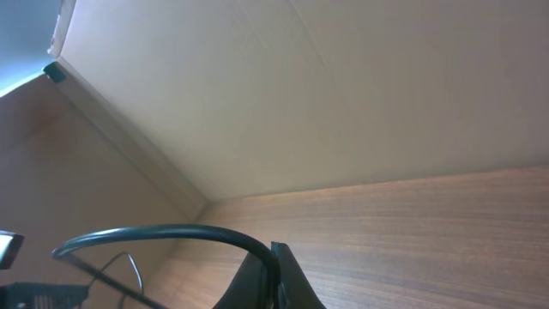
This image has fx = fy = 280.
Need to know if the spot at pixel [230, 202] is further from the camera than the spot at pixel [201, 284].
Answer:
yes
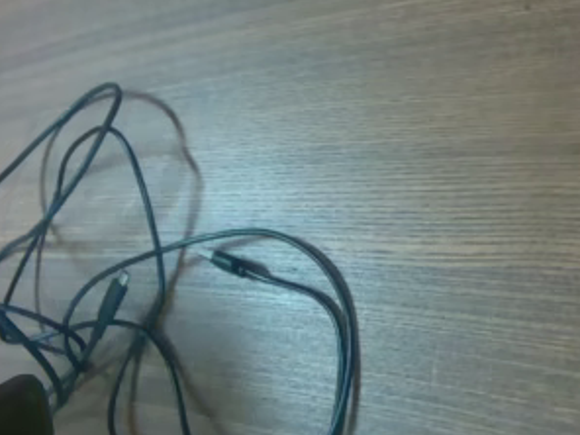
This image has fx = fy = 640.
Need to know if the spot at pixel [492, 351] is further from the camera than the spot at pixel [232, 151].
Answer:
no
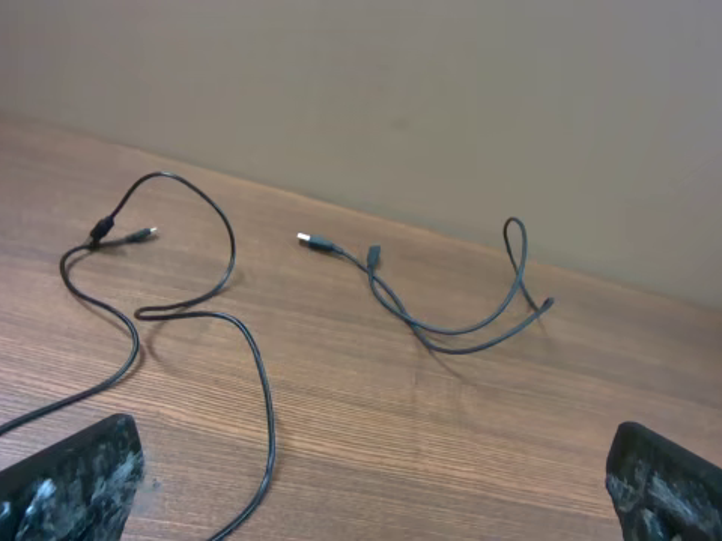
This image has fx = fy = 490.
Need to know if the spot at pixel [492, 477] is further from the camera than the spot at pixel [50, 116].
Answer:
no
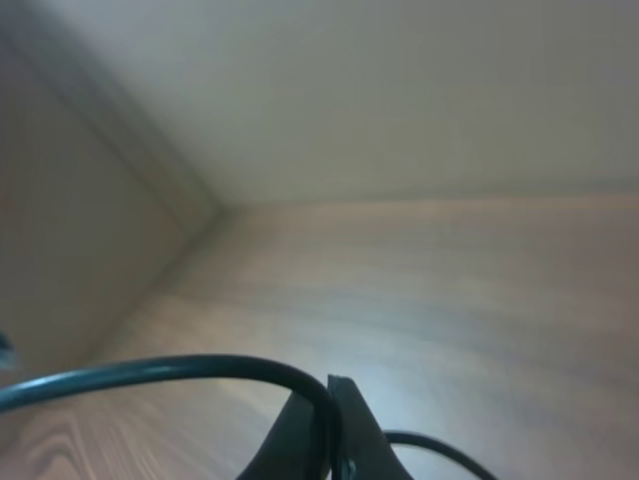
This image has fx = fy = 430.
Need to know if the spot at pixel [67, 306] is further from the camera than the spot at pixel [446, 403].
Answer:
yes
